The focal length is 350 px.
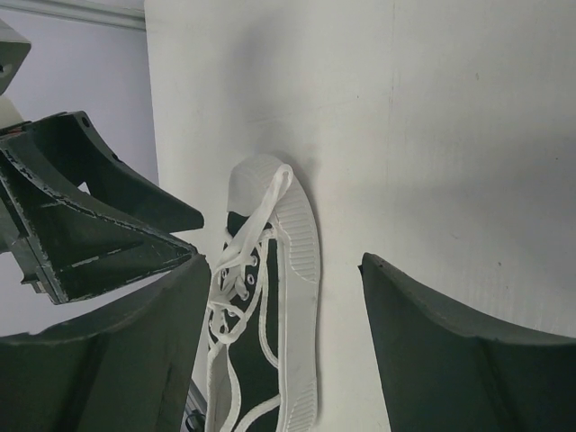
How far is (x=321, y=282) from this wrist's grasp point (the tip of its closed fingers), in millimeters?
130

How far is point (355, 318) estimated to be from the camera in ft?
0.801

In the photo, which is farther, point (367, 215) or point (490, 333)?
point (367, 215)

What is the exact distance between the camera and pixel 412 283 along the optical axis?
0.107m

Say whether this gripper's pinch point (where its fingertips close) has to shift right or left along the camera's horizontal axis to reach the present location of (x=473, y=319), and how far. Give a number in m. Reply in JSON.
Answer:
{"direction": "right", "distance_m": 0.043}

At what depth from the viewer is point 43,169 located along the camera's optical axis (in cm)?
18.6

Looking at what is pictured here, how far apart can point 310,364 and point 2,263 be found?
25.78 inches

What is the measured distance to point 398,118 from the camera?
0.644ft

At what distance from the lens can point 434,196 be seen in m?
0.183

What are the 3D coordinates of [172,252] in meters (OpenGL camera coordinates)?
(-0.073, -0.020, -0.220)

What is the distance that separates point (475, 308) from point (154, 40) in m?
0.653

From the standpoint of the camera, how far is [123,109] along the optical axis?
717 mm

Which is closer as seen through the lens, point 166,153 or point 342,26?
point 342,26

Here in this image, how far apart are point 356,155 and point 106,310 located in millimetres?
177

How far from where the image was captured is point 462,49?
16.3 centimetres

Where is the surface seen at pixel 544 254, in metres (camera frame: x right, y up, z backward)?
(0.105, -0.014, -0.143)

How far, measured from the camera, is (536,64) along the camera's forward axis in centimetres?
13.9

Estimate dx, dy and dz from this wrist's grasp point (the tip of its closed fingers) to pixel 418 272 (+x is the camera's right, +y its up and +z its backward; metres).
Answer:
(0.074, -0.011, -0.046)

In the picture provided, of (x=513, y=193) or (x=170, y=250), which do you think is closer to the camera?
(x=513, y=193)

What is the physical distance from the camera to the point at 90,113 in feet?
2.246

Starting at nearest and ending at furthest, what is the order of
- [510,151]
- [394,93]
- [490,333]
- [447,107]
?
[490,333], [510,151], [447,107], [394,93]

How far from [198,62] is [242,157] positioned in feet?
0.551

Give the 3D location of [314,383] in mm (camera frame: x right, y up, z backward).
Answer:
(21, -133, -284)

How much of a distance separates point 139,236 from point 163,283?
0.389 feet

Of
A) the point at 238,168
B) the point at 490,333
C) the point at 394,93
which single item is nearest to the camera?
the point at 490,333

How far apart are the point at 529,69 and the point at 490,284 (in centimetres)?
9.4

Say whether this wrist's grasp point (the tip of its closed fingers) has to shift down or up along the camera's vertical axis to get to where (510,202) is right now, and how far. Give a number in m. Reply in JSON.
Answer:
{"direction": "up", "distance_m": 0.026}
